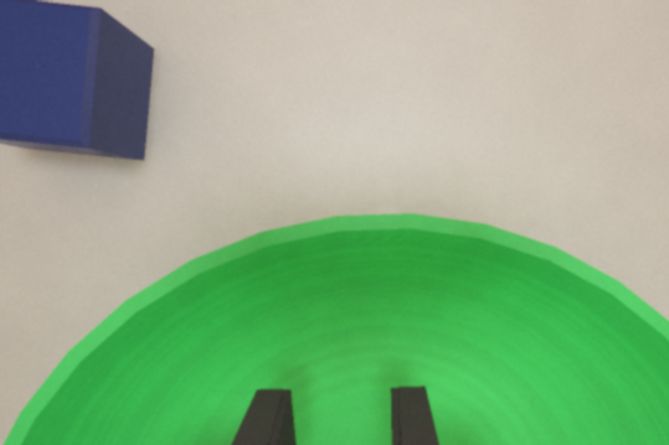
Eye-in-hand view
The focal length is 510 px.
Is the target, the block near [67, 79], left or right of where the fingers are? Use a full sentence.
For alignment with the block near [67, 79], the direction of travel is left.
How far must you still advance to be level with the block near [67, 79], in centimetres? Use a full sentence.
In the pointing direction, the distance still to close between the jaws and the block near [67, 79] is 2.3 cm.
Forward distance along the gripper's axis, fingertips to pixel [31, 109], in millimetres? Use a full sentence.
To be level with pixel [31, 109], the gripper must still advance 21 mm.
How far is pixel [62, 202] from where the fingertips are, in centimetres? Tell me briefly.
Right now, pixel [62, 202] is 9.6 cm from the gripper tips.
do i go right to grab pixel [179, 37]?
No
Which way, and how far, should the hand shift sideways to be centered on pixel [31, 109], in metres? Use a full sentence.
The arm's lateral step to align the jaws with pixel [31, 109] is 0.065 m to the left.
